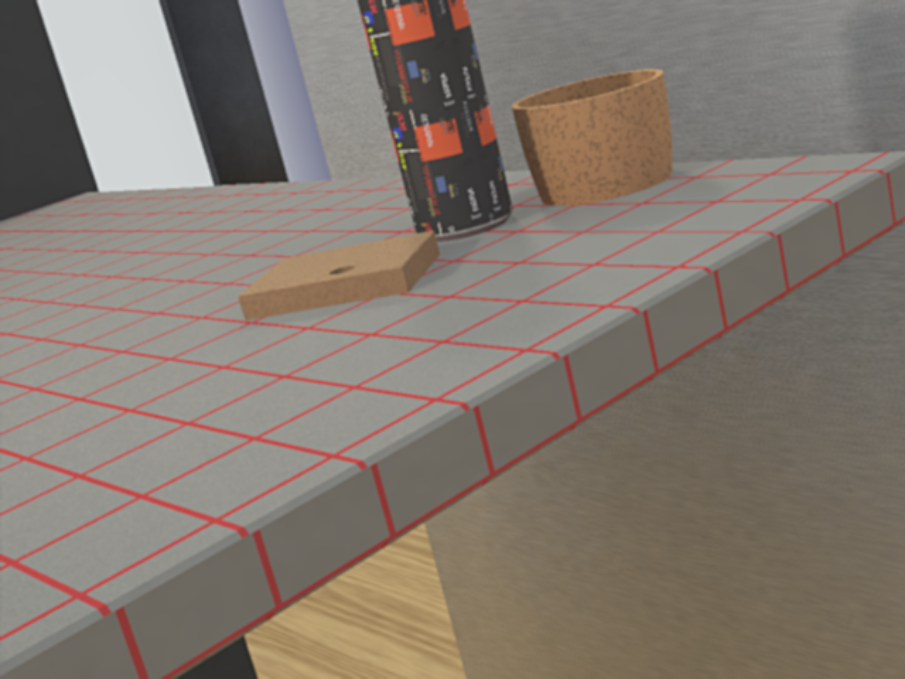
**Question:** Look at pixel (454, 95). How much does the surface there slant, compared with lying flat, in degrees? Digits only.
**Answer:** 90

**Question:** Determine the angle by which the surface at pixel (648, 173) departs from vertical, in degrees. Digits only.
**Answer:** 10

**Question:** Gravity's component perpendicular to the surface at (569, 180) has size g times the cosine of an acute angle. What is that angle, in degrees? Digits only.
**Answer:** 82

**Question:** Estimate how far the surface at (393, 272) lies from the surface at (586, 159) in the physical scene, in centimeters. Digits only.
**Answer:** 14

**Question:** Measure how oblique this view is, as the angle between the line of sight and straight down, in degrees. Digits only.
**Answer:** 73

